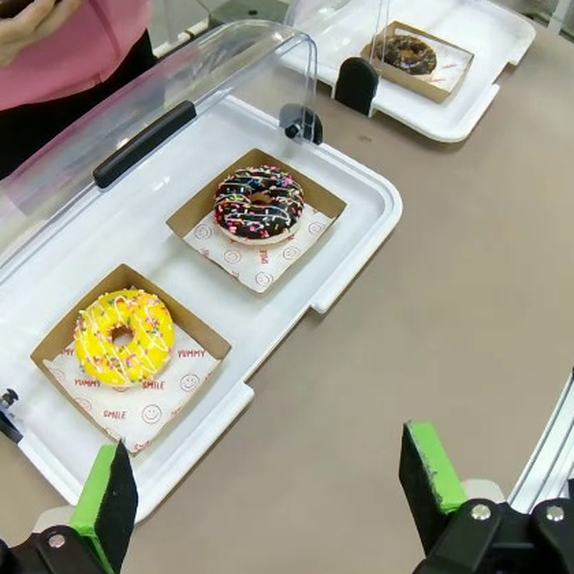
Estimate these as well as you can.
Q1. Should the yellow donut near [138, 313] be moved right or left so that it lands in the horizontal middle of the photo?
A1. right

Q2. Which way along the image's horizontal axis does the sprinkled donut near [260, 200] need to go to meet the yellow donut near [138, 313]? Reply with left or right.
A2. left

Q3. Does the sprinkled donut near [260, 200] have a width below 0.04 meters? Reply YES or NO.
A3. NO.

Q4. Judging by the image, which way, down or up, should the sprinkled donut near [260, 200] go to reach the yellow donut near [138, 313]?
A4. down

